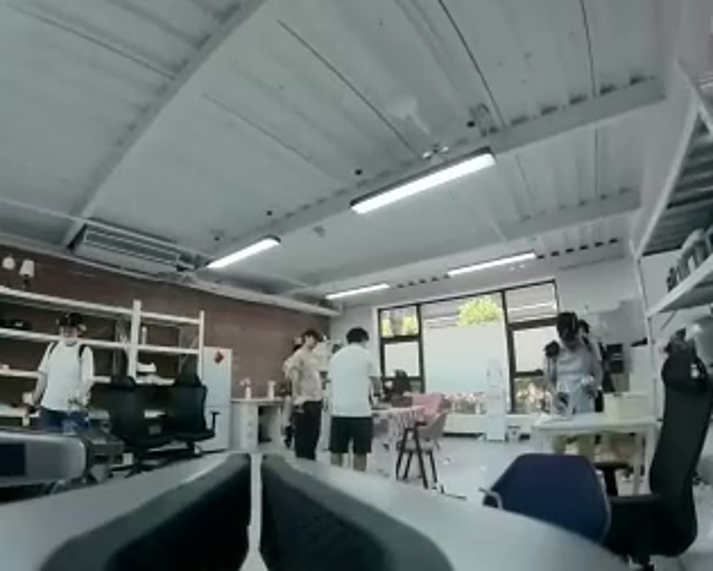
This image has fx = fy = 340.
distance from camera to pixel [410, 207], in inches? That's 156.2 in.
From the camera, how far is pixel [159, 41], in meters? Around 1.495 m.
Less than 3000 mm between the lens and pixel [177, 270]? no
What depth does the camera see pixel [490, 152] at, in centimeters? Maybe 239.4 cm.
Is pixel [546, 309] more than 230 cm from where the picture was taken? yes
